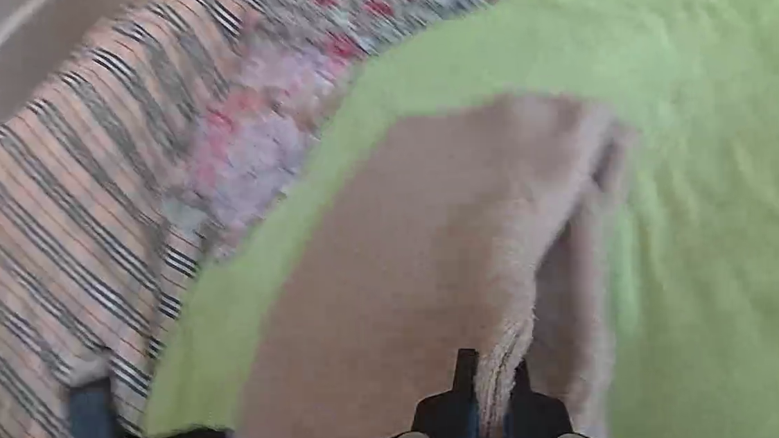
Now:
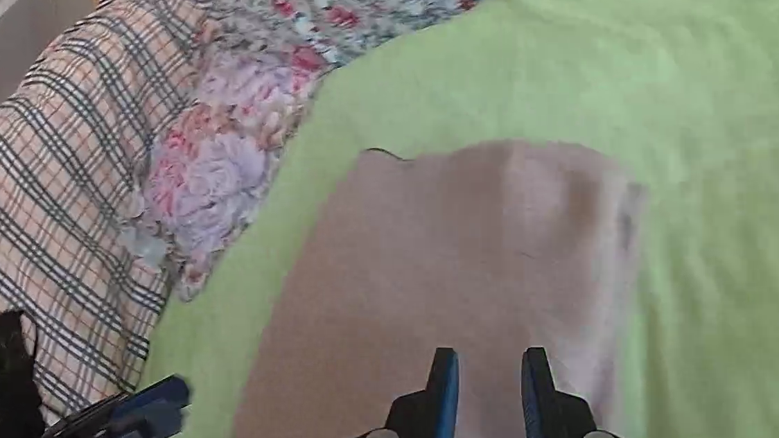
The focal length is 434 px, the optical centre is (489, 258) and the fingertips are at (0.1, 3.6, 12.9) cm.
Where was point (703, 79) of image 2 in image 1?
[694, 47]
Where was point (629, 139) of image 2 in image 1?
[629, 99]
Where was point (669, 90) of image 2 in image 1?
[664, 58]
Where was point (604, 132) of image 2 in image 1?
[607, 94]
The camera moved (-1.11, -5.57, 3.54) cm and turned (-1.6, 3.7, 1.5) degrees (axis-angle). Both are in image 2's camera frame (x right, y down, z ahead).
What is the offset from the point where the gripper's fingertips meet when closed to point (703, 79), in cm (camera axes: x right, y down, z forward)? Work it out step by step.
Same point in image 1: (694, 47)
Lens distortion: too large to triangulate
Estimated depth ≈ 26.0 cm
Right of the camera ≈ 15.1 cm
Down from the camera ≈ -12.7 cm
From the fingertips = (right, down, depth) - fingertips = (15.1, -12.7, 26.0) - (0.1, 3.6, 12.9) = (15.0, -16.3, 13.1) cm
Would the fingertips close on that exact spot? no
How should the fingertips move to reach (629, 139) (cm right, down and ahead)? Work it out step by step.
Same point in image 1: (629, 99)
Lens distortion: too large to triangulate
Estimated depth ≈ 27.8 cm
Right of the camera ≈ 9.6 cm
Down from the camera ≈ -8.2 cm
From the fingertips = (right, down, depth) - fingertips = (9.6, -8.2, 27.8) - (0.1, 3.6, 12.9) = (9.5, -11.8, 14.9) cm
Would the fingertips close on that exact spot? no
